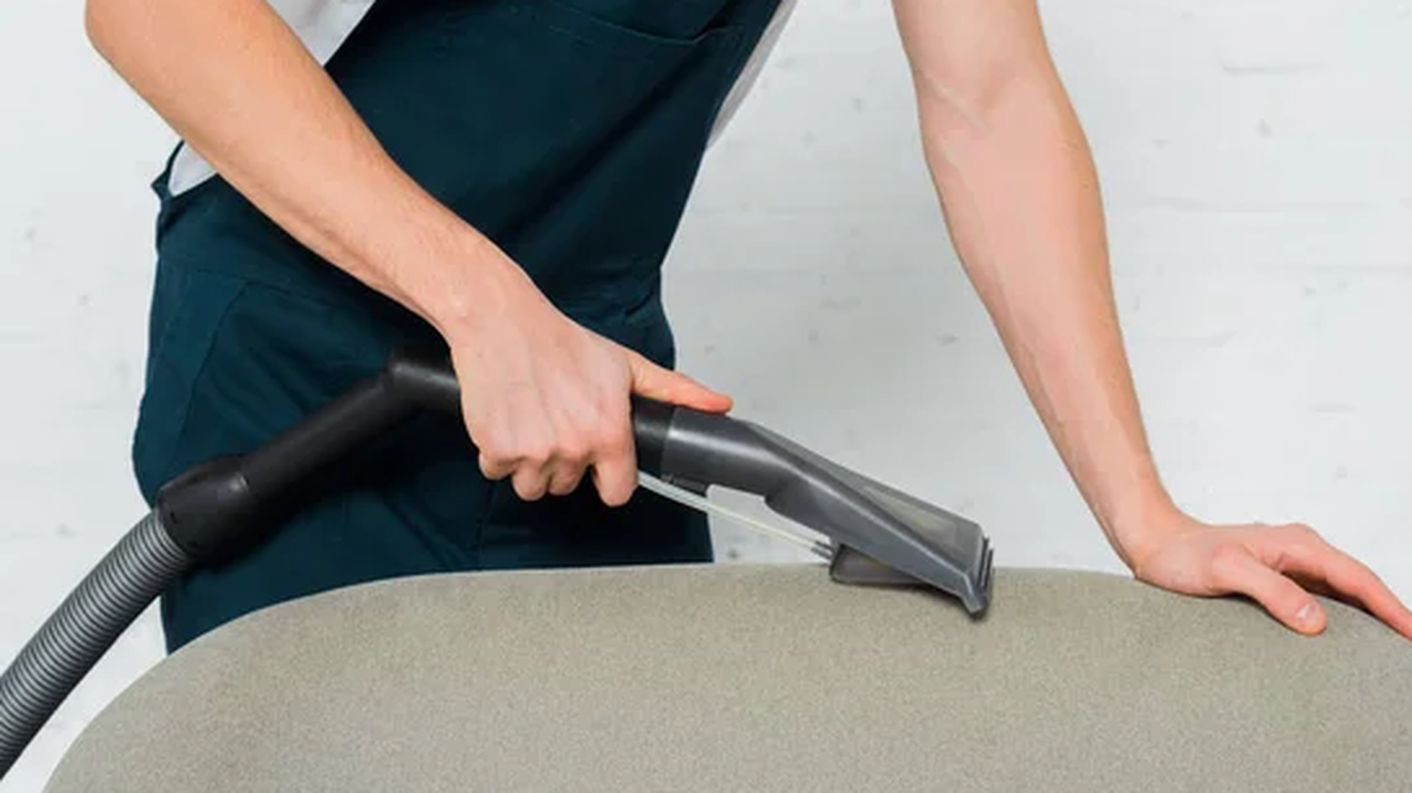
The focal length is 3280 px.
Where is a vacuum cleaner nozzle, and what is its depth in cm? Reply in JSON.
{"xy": [822, 504], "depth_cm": 174.9}
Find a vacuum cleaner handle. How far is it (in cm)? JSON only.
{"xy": [332, 441], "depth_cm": 180.6}
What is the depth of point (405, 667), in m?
1.72
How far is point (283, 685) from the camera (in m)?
1.70
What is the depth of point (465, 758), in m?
1.69
